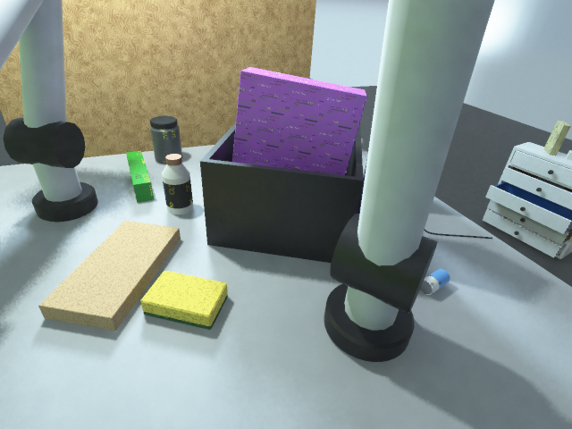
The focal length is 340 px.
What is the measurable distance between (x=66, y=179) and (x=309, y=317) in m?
0.535

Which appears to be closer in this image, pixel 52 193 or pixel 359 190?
pixel 359 190

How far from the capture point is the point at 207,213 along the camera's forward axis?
604mm

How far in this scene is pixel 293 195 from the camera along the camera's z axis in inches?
21.94

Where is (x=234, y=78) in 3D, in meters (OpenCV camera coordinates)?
(-0.186, -0.494, 1.246)

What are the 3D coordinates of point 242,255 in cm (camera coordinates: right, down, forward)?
(-7.9, 7.4, 62.6)

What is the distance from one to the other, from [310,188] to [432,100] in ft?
0.965

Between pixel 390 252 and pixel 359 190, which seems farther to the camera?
pixel 359 190

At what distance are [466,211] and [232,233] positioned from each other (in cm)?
247.4

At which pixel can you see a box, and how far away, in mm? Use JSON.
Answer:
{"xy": [139, 177], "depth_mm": 761}

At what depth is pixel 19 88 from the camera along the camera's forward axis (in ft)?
3.339

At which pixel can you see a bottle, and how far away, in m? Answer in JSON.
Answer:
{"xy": [177, 186], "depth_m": 0.689}

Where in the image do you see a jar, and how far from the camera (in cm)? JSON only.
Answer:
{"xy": [165, 138], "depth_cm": 88.1}

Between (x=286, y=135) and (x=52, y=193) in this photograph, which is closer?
(x=286, y=135)

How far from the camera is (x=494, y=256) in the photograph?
0.663 meters

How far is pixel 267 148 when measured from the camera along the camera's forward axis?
1.989 ft

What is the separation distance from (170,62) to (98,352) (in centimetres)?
98.2

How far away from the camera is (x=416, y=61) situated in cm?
25.0

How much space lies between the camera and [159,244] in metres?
0.596

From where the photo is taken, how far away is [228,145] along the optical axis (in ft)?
2.148
